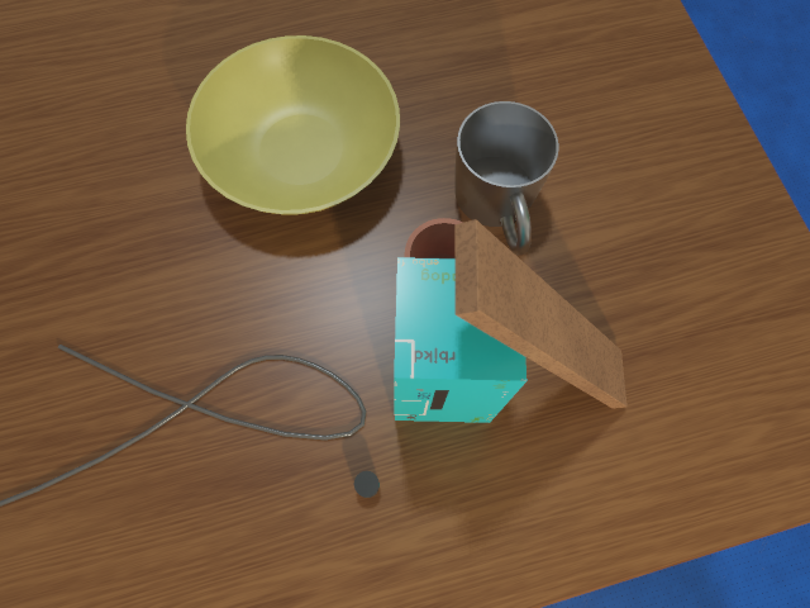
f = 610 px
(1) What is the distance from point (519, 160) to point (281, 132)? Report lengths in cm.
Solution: ~20.0 centimetres
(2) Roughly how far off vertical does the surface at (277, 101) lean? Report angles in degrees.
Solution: ~59 deg
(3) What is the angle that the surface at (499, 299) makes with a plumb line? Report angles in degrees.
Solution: ~34 deg
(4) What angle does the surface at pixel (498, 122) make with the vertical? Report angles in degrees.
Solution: ~3 deg
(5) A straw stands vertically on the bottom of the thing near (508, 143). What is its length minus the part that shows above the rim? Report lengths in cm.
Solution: ~6.3 centimetres
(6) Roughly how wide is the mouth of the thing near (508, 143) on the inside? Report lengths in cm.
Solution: ~6.9 centimetres
